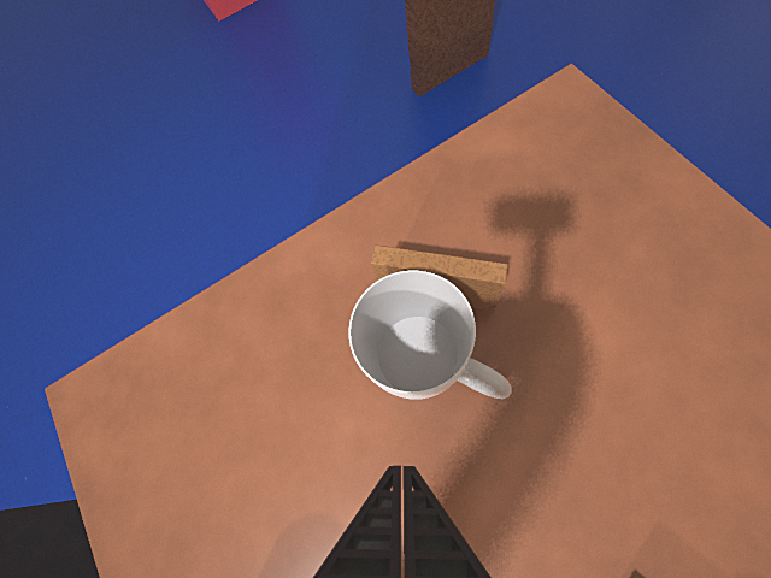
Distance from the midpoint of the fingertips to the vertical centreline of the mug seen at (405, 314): 7.7 centimeters
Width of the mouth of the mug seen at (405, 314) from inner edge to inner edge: 7.8 centimeters
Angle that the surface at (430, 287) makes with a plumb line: 2 degrees
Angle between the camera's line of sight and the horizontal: 68 degrees
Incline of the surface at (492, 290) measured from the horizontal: 90 degrees
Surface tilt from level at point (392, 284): 89 degrees
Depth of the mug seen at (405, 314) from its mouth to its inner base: 8.0 centimeters
